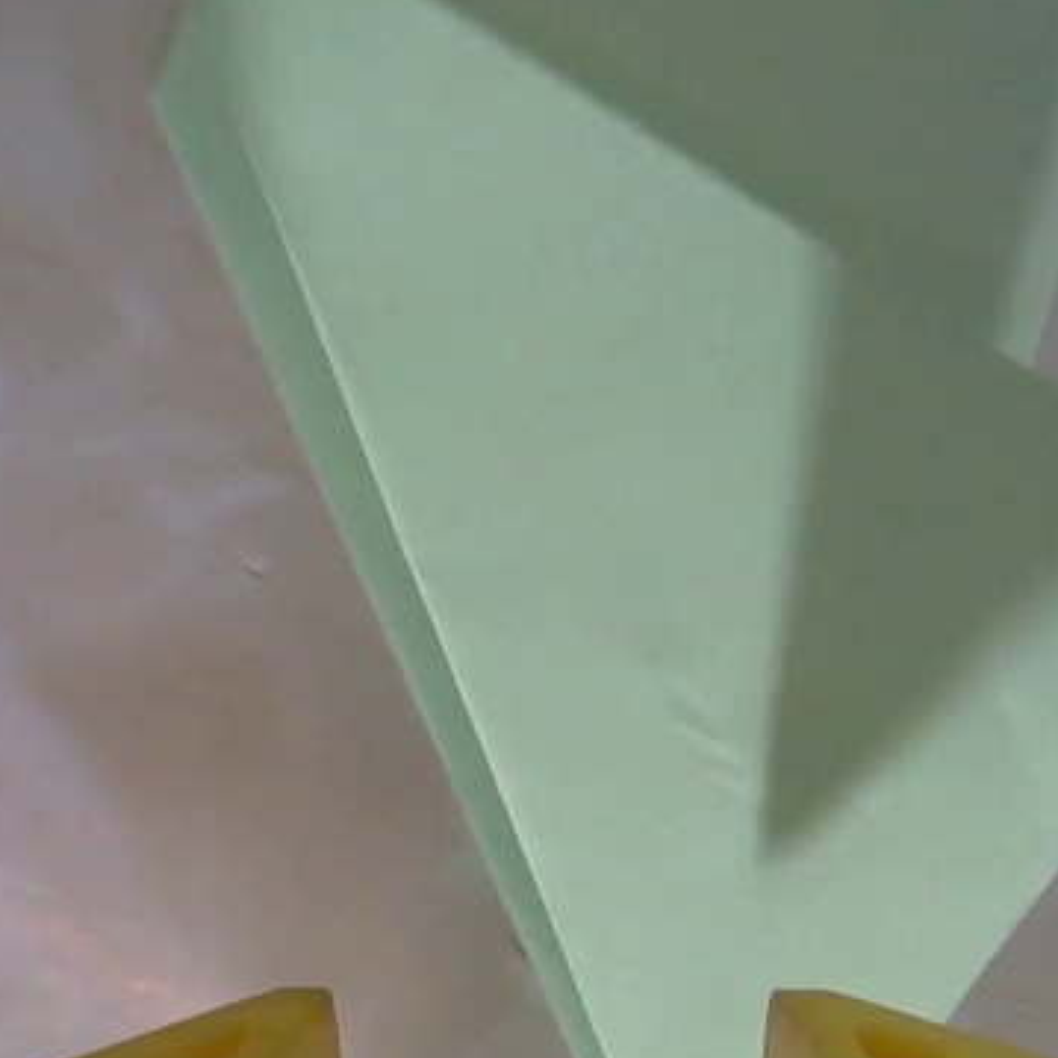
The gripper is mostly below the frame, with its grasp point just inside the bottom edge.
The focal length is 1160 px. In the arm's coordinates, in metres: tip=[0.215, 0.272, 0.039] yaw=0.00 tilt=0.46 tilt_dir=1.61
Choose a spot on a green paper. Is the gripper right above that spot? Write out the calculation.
Green paper: pixel (640, 216)
Going straight down, the gripper lands at: (556, 946)
Offset right in the image ≈ 0.009 m
Offset up in the image ≈ 0.078 m
Image right, in the arm's axes = (cos(yaw), sin(yaw)) = (cos(0.00), sin(0.00)) = (1.000, 0.000)
Image up, in the arm's axes = (-sin(yaw), cos(yaw)) = (0.000, 1.000)
Move = offset right · image right + offset up · image up = 0.009 · (1.000, 0.000) + 0.078 · (0.000, 1.000) = (0.009, 0.078) m
Target = tip + move = (0.215, 0.272) + (0.009, 0.078) = (0.224, 0.350) m
Distance to move = √(0.009² + 0.078²) = 0.079 m
Lined up (within 0.02 m)? 0.079 ≥ 0.02, so no
